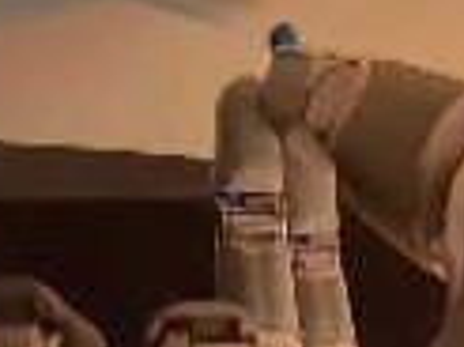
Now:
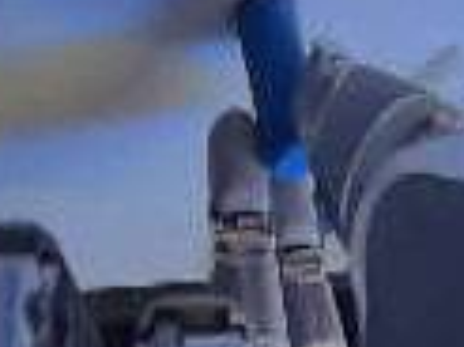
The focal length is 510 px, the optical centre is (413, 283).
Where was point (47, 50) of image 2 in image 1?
out of view
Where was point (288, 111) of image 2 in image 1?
out of view
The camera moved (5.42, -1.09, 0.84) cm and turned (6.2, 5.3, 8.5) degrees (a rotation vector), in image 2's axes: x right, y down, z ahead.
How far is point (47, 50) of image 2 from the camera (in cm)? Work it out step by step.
Same point in image 1: out of view, so can't triangulate
Estimated depth ≈ 10.7 cm
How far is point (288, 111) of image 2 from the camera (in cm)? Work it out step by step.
Same point in image 1: out of view, so can't triangulate
Estimated depth ≈ 11.3 cm
